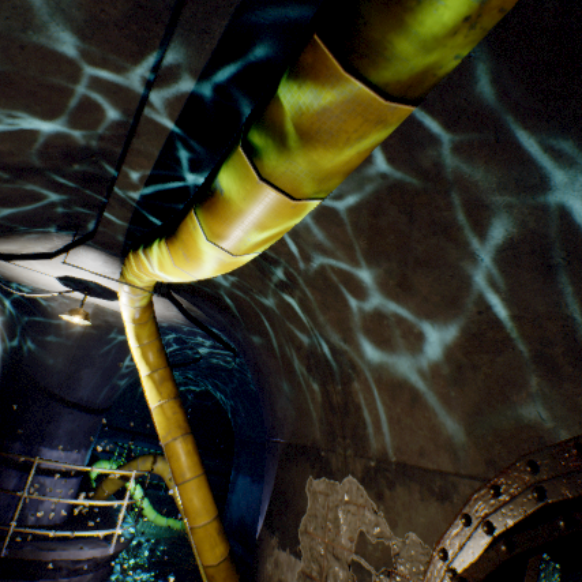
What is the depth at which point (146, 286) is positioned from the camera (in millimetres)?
4608

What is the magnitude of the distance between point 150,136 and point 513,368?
254cm

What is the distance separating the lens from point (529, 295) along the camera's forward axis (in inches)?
93.9

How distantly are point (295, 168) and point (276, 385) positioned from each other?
378cm

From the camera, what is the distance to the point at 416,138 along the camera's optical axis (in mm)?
2250

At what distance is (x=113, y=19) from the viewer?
1906mm

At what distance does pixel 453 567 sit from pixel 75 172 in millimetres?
3638

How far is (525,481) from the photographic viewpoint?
2481 mm

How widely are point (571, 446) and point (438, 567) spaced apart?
3.58 ft

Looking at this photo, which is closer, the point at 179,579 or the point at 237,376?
the point at 179,579

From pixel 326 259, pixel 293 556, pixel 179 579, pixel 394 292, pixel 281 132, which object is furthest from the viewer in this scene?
pixel 179 579

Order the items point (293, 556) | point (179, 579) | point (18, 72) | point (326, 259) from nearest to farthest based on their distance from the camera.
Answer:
point (18, 72) → point (326, 259) → point (293, 556) → point (179, 579)

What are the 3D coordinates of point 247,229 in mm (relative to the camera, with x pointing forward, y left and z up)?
(1774, 185, 259)

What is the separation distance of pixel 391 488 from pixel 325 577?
3.62ft

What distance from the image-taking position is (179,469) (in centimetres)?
551

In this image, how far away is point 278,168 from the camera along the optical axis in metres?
1.48

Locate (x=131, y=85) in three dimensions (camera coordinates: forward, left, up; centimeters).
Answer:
(235, 91, 118)

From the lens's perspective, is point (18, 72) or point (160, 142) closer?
point (18, 72)

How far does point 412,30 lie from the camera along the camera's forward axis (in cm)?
109

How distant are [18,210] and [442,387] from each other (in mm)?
3813

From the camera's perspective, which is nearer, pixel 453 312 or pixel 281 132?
pixel 281 132

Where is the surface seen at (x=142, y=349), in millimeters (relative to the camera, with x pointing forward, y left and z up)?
(5862, 2042, -779)

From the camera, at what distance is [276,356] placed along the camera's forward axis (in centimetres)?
478
